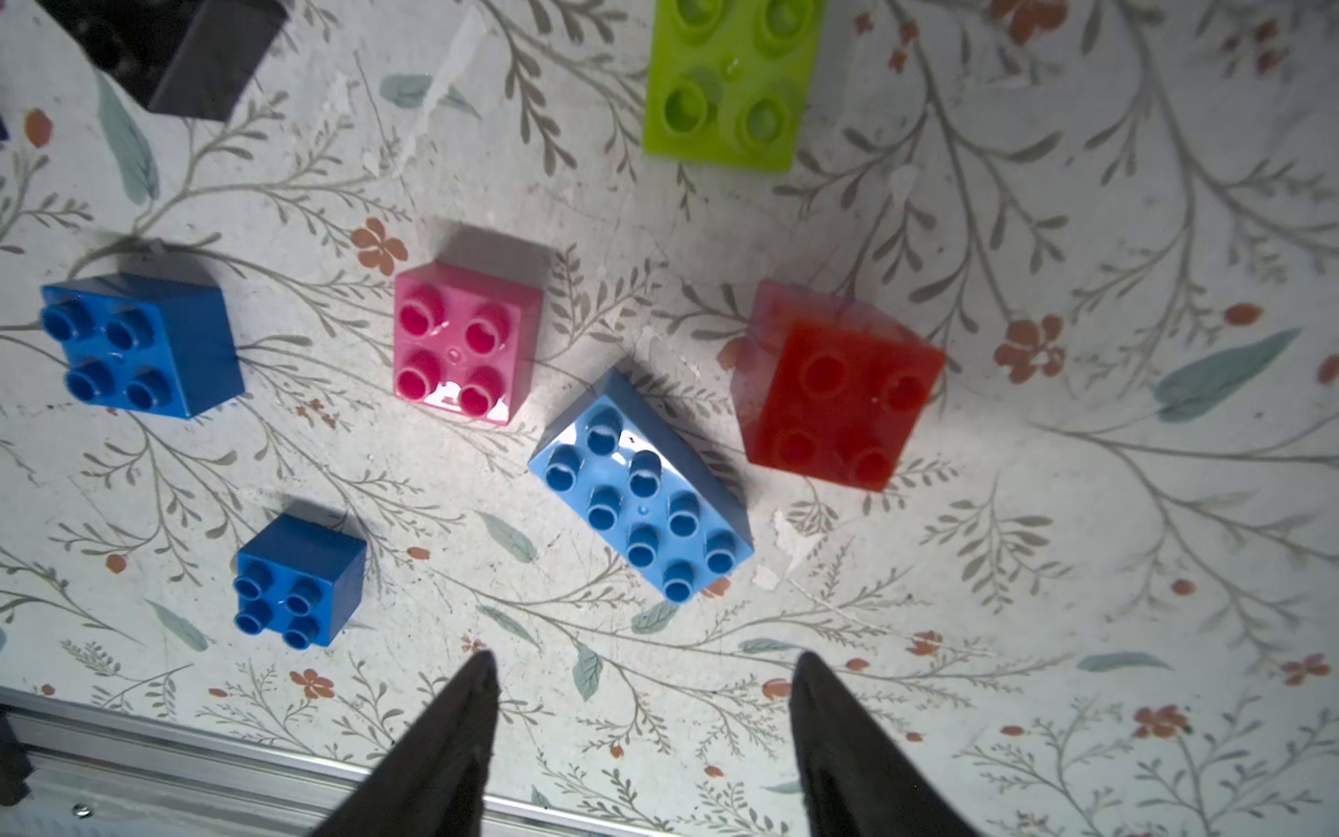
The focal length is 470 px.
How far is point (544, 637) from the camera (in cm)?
18.4
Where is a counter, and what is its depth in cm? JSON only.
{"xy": [1088, 578], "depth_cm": 15.6}
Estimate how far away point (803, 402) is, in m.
0.10
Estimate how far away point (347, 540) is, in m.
0.17
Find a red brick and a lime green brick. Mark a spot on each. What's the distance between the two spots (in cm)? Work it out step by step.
Red brick: pixel (835, 400), depth ≈ 9.4 cm
Lime green brick: pixel (731, 79), depth ≈ 9.2 cm
Offset in the image plane ≈ 6.3 cm
Depth offset = 9.4 - 9.2 = 0.2 cm
Straight-line distance = √(offset in the image plane² + depth offset²) = √(6.3² + 0.2²) = 6.3 cm
